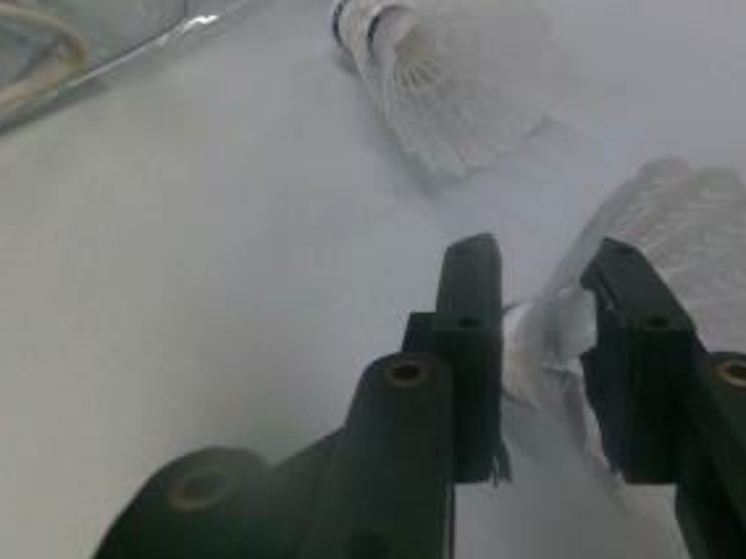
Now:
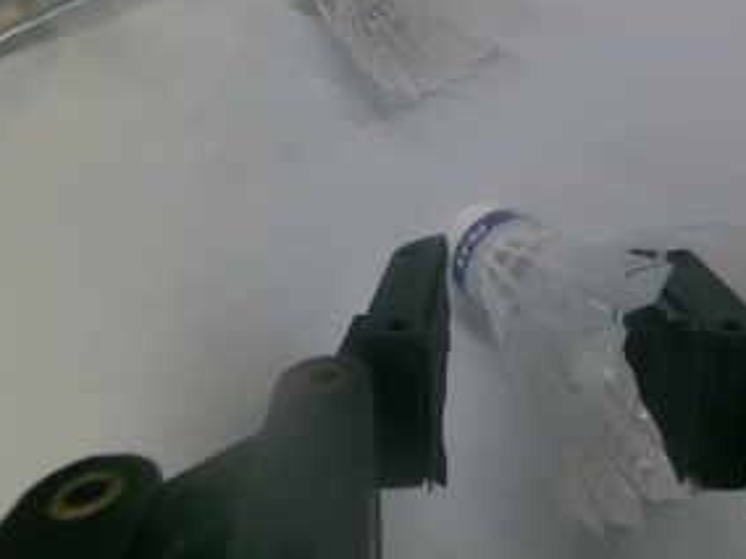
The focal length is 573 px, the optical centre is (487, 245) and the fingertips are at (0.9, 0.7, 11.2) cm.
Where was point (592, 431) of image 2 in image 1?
out of view
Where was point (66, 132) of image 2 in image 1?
[112, 198]
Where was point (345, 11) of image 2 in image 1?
[390, 82]
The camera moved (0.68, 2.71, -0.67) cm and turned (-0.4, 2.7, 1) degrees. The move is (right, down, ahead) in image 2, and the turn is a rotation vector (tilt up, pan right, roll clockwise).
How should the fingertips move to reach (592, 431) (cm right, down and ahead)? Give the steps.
Same point in image 1: out of view, so can't triangulate
Depth by eye: about 10.3 cm
Right of the camera = (x - centre x) * depth / focal length = (592 - 487) * 10.3 / 573 = 1.9 cm
Down from the camera = (y - centre y) * depth / focal length = (431 - 245) * 10.3 / 573 = 3.3 cm
Offset = (right, down, depth) - fingertips = (1.9, 3.3, 10.3) - (0.9, 0.7, 11.2) = (1.0, 2.6, -0.9) cm
Between the fingers? no
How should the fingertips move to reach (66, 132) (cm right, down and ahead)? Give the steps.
Same point in image 1: (112, 198)
Lens distortion: small
Without the rotation = (112, 198) rotated by (0.4, -2.7, -1) degrees = (71, 199)
Shift in y = 199 - 132 = 67 px
Pixels from centre = 199 - 245 = -46 px
Depth = (focal length * move down - pixels from centre * move ahead) / shift = (573 * 2.71 - (-46) * (-0.67)) / 67 = (1552.83 - 30.82) / 67 = 1522.01 / 67 = 22.7 cm
Right of the camera: about -16.9 cm
Down from the camera: about -4.6 cm
Offset = (right, down, depth) - fingertips = (-16.9, -4.6, 22.7) - (0.9, 0.7, 11.2) = (-17.8, -5.3, 11.5) cm
Between the fingers? no
